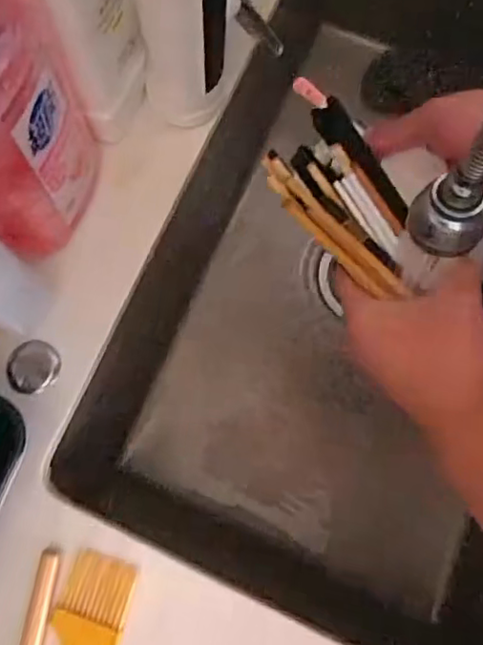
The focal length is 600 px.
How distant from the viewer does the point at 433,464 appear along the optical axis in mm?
625

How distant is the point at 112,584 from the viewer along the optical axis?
0.388 meters

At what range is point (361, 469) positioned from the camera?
2.065ft

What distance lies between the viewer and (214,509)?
0.596 m

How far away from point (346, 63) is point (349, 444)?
0.471 m

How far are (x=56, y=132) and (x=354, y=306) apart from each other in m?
0.231

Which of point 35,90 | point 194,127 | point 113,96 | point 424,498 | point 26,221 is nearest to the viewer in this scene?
point 35,90

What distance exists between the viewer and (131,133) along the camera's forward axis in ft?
1.465

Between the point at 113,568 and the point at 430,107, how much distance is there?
1.224 feet

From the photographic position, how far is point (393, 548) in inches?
22.81

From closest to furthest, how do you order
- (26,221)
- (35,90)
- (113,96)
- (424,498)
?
(35,90)
(26,221)
(113,96)
(424,498)

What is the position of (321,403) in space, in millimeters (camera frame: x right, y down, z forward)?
(83, 81, 664)

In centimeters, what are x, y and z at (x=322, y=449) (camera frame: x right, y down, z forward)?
(8.0, 12.5, 63.9)

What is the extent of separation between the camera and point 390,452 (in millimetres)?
635

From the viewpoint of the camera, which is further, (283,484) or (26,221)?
(283,484)

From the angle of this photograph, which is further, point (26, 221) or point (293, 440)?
point (293, 440)

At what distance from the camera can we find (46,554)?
382 mm

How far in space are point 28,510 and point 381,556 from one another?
12.62 inches

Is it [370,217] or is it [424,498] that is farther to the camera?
[424,498]

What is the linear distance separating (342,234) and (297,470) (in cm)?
31.1

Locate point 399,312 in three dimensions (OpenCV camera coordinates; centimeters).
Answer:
(10.6, -0.9, 41.7)

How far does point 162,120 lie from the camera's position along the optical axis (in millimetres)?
443

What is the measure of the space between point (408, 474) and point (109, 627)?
0.344 metres
